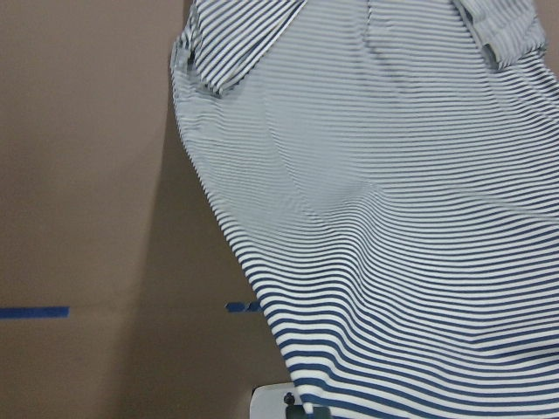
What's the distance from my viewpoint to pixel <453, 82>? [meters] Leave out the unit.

0.521

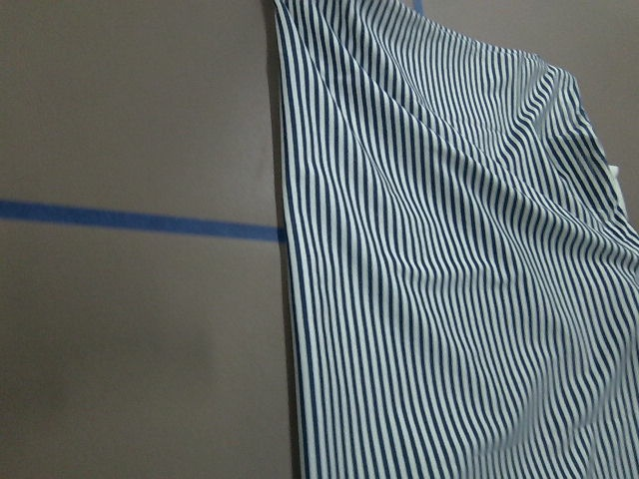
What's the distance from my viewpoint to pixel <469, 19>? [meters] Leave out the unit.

0.425

